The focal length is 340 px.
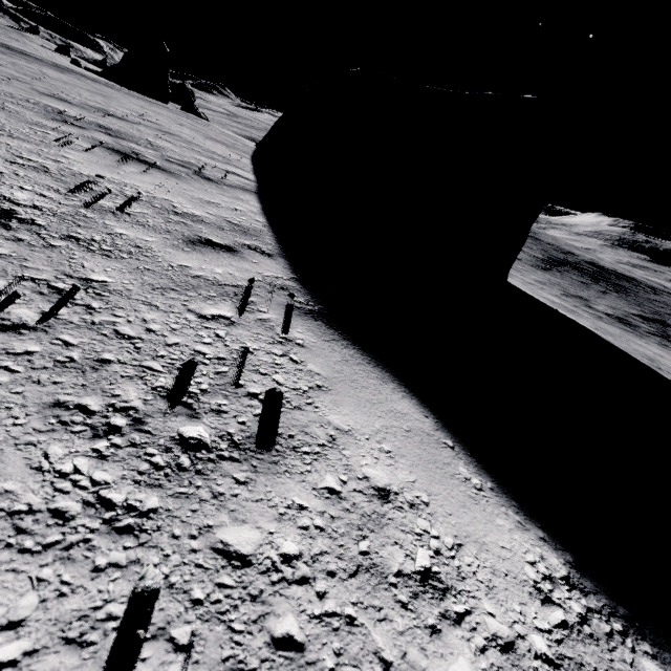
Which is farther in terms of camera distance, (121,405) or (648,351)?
(648,351)

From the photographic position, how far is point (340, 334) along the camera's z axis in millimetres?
2082

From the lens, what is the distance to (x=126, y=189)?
3.01 metres

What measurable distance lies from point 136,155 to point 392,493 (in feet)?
17.4

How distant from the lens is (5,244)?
62.7 inches

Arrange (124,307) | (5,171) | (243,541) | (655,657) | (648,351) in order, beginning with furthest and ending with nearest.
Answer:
(648,351) > (5,171) > (124,307) > (655,657) > (243,541)

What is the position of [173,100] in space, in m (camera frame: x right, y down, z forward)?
(-32.65, -47.44, 67.62)

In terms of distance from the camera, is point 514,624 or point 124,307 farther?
point 124,307

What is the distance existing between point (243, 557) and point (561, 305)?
30.5 m

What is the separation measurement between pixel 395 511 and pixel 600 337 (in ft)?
40.5

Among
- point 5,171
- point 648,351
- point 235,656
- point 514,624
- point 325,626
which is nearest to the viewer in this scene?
point 235,656

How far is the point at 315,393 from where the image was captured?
146 cm

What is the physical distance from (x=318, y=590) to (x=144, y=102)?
16.7m

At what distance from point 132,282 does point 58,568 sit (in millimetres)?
1383

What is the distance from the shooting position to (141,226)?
2.38 m

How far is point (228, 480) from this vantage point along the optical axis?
0.95 m

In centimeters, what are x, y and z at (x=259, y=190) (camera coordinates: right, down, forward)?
(-125, -239, 553)

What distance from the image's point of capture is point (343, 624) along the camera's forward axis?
2.44 feet

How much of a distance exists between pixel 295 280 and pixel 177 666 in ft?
7.37

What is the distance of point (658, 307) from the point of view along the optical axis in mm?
45781

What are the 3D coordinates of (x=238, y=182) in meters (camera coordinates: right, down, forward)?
(-1.57, -2.47, 5.42)

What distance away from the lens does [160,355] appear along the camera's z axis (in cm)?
131

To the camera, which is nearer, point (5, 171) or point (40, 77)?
point (5, 171)
